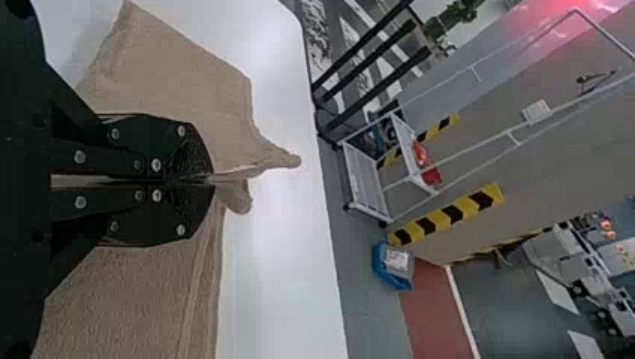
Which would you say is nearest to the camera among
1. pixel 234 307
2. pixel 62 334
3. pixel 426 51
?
pixel 62 334

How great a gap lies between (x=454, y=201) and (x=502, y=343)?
1.82 meters

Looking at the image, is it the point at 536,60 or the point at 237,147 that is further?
the point at 536,60

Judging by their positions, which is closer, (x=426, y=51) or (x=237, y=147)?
(x=237, y=147)

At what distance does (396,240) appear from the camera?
230.2cm

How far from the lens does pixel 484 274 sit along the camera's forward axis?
352.5 cm

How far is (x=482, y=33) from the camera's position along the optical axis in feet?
7.94

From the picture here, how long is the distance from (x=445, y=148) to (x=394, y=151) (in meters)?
0.42

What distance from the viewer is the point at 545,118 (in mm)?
1844

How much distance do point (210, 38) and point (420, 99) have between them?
2.27 metres

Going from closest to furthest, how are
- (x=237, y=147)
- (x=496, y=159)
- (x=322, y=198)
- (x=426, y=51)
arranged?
(x=237, y=147) < (x=322, y=198) < (x=496, y=159) < (x=426, y=51)

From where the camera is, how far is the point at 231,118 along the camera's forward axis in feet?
1.43

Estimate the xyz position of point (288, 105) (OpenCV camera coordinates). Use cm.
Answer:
(-6.3, -13.4, 59.8)

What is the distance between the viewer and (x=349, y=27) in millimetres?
4415

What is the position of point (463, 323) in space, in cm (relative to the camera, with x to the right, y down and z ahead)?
(110.3, 114.2, 252.5)

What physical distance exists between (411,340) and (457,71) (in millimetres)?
1921

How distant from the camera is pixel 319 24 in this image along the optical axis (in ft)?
11.78

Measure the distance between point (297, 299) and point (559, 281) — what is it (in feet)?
26.54

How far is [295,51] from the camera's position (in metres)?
0.73

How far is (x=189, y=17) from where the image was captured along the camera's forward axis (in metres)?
0.52

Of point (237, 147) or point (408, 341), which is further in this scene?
point (408, 341)

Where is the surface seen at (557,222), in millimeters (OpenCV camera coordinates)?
(1646, 309, 2252)

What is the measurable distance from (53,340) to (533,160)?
209.9 cm
